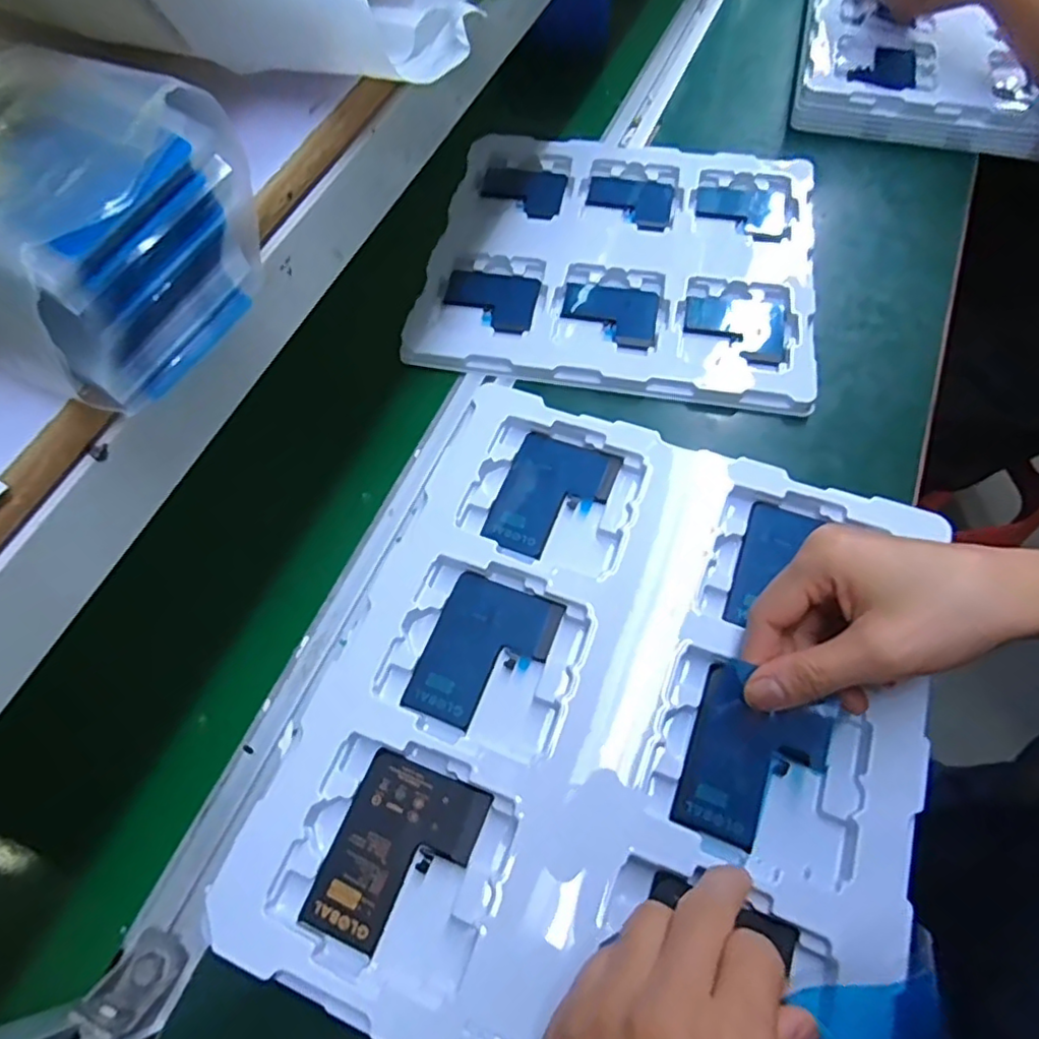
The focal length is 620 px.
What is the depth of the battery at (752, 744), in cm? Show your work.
Edges: (745, 662), (697, 832)
True span ≈ 8.4 cm
Span in pixels = √((745 - 697)² + (832 - 662)²) = 177 px
Distance from the camera = focal length × true span / span in pixels = 620 × 8.4 / 177 = 29.4 cm
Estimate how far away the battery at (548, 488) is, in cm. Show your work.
Edges: (575, 445), (529, 557)
True span ≈ 7.1 cm
Span in pixels = √((575 - 529)² + (557 - 445)²) = 121 px
Distance from the camera = focal length × true span / span in pixels = 620 × 7.1 / 121 = 36.4 cm
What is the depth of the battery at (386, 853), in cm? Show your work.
Edges: (439, 773), (354, 949)
True span ≈ 8.9 cm
Span in pixels = √((439 - 354)² + (949 - 773)²) = 195 px
Distance from the camera = focal length × true span / span in pixels = 620 × 8.9 / 195 = 28.3 cm
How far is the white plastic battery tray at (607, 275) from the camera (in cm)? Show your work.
Edges: (403, 327), (816, 366)
True span ≈ 35.8 cm
Span in pixels = √((816 - 403)² + (366 - 327)²) = 415 px
Distance from the camera = focal length × true span / span in pixels = 620 × 35.8 / 415 = 53.5 cm
